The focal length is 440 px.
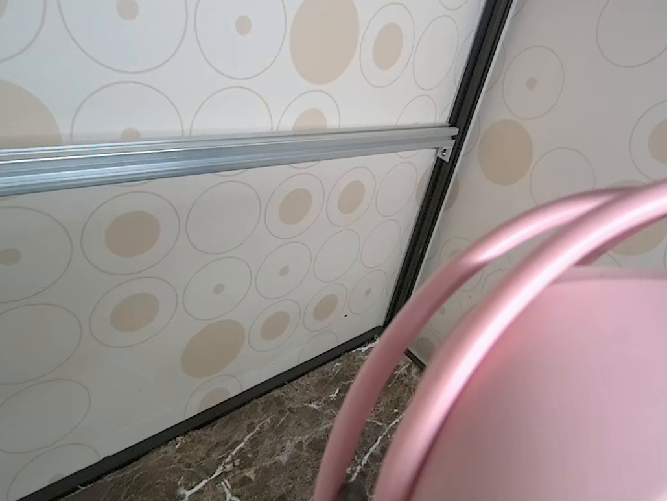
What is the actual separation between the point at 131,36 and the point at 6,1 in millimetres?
88

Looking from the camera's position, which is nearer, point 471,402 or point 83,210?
point 471,402

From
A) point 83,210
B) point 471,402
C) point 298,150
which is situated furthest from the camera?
point 298,150

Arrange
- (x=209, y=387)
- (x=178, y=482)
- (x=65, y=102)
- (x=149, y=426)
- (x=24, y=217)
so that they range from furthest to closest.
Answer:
1. (x=209, y=387)
2. (x=149, y=426)
3. (x=178, y=482)
4. (x=24, y=217)
5. (x=65, y=102)

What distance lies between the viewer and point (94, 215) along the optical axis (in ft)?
1.600

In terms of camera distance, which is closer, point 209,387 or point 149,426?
point 149,426

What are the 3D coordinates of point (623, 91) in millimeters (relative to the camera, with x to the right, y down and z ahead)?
(412, -210, 580)

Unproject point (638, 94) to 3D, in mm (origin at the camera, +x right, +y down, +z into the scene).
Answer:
(424, -203, 567)

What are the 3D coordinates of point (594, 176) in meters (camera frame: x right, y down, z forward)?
(0.400, -0.106, 0.629)

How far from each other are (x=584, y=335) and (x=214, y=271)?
0.599 m

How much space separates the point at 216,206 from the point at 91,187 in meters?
0.141

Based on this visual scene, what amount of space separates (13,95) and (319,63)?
1.033 feet

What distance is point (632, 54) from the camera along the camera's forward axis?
1.853 ft

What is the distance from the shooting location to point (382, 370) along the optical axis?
3.50 inches

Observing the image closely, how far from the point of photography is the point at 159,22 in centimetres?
42.7

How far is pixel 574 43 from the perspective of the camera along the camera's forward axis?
62.2 cm

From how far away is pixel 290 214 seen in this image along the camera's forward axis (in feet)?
2.170

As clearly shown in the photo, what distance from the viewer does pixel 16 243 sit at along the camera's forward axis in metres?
0.456

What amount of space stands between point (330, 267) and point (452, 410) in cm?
72.2

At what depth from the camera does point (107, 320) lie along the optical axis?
56.6 cm

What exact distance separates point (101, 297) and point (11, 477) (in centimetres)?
25.5

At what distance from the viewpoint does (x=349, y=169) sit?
69.1 centimetres

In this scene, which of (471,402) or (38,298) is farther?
(38,298)
